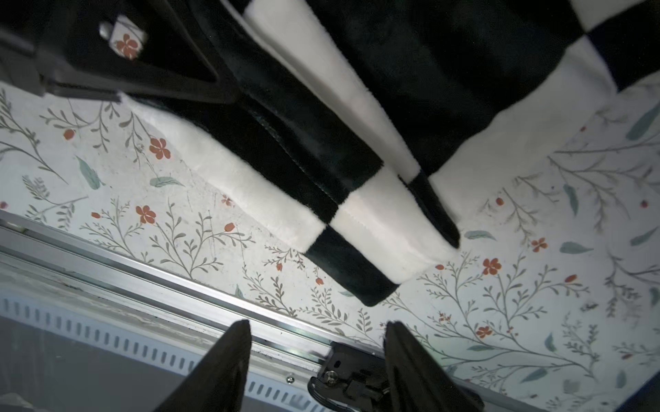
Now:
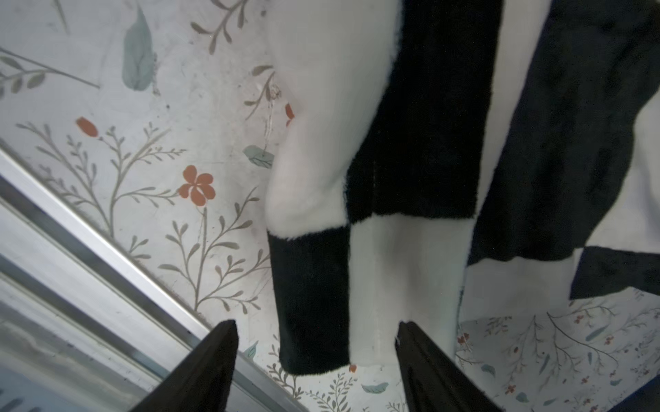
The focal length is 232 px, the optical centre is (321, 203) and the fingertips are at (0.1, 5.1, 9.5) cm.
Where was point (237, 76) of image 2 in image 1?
[122, 153]
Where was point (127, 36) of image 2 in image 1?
[81, 170]
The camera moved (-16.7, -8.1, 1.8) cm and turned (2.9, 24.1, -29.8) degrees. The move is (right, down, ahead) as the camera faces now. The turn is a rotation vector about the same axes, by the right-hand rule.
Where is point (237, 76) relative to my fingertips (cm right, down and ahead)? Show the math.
In image 1: (122, 153)
Lens distortion: small
Without the rotation = (122, 153) rotated by (-2.9, -24.1, 29.8) degrees = (-42, -46)
Parallax in x = -42 − 237 = -279 px
Pixels from centre = -42 − 321 = -363 px
Depth = (focal length × move right − pixels from centre × move ahead) ÷ parallax = (232 × (-16.7) − (-363) × 1.8) ÷ (-279) = (-3874.4 − (-653.4)) ÷ (-279) = -3221 ÷ (-279) = 11.5 cm
Right of the camera ≈ -4.2 cm
Down from the camera ≈ -5.9 cm
From the fingertips = (right, down, depth) − fingertips = (-4.2, -5.9, 11.5) − (0.1, 5.1, 9.5) = (-4.3, -11.0, 2.0) cm
If I closed now, would that point be between the fingertips? no
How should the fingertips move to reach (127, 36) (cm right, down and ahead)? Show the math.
In image 1: (81, 170)
Lens distortion: small
Without the rotation = (81, 170) rotated by (-2.9, -24.1, 29.8) degrees = (-167, -91)
Parallax in x = -167 − 127 = -294 px
Pixels from centre = -167 − 321 = -488 px
Depth = (focal length × move right − pixels from centre × move ahead) ÷ parallax = (232 × (-16.7) − (-488) × 1.8) ÷ (-294) = (-3874.4 − (-878.4)) ÷ (-294) = -2996 ÷ (-294) = 10.2 cm
Right of the camera ≈ -8.6 cm
Down from the camera ≈ -6.9 cm
From the fingertips = (right, down, depth) − fingertips = (-8.6, -6.9, 10.2) − (0.1, 5.1, 9.5) = (-8.7, -12.0, 0.7) cm
If I closed now, would that point be between the fingertips? no
